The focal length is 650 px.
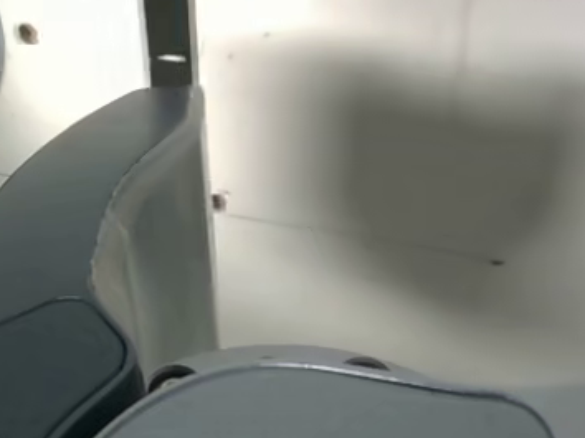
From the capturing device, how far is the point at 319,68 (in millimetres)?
226

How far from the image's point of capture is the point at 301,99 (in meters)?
0.235

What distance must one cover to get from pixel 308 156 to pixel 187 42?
0.063 metres

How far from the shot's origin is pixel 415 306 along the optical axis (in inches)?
11.05

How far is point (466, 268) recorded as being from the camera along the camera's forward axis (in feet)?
0.866

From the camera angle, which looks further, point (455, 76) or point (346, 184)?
point (346, 184)

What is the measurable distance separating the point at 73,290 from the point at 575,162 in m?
0.197

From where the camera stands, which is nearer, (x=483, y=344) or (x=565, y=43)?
(x=565, y=43)

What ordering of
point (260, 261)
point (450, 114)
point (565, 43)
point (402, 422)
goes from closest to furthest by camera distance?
point (402, 422) < point (565, 43) < point (450, 114) < point (260, 261)

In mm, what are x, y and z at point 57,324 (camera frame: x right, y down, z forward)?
(-27, 12, 71)

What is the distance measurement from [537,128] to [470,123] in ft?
0.069

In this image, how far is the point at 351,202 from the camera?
257mm

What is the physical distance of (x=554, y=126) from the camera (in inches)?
8.79

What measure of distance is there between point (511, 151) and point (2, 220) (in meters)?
0.187

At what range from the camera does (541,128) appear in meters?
0.224

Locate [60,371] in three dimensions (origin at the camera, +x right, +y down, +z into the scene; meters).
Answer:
(-0.024, 0.016, 0.067)

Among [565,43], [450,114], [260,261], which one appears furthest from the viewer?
[260,261]

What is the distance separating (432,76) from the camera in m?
0.221

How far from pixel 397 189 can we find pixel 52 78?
0.473 ft

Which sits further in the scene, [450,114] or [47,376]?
[450,114]

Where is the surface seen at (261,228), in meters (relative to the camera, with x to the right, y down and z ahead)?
(-0.013, 0.004, 0.274)

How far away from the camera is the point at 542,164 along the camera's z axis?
0.232 meters

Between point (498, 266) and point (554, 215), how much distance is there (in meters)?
0.030
